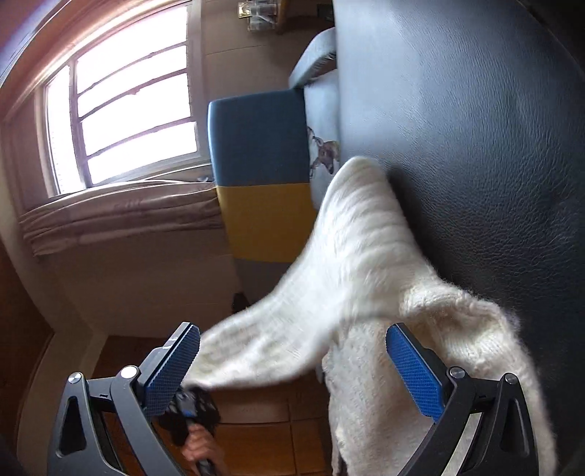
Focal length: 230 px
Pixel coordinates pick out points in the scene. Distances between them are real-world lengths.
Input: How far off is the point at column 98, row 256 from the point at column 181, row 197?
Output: approximately 95.3 centimeters
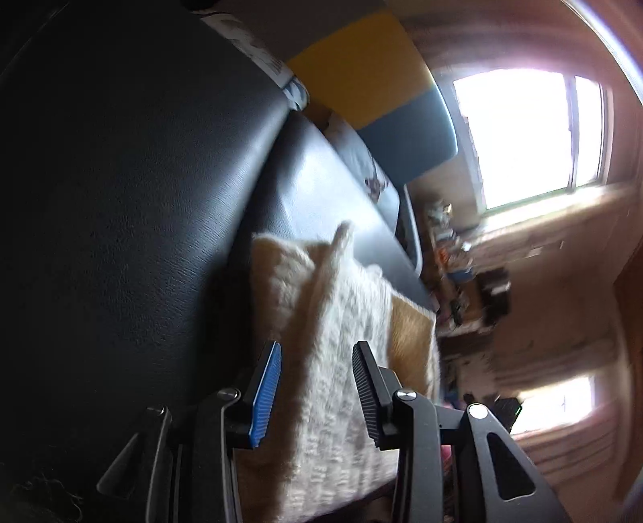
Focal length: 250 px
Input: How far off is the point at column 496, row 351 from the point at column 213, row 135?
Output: approximately 338.4 centimeters
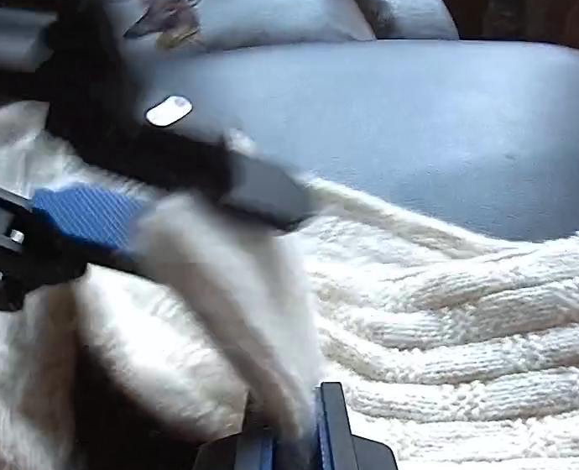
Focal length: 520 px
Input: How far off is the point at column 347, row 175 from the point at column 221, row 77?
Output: approximately 15.4 centimeters
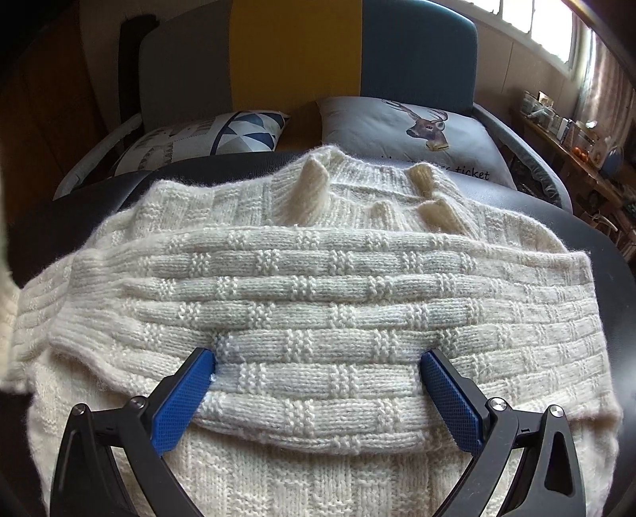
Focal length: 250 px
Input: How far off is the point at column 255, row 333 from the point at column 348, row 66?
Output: approximately 73.5 centimeters
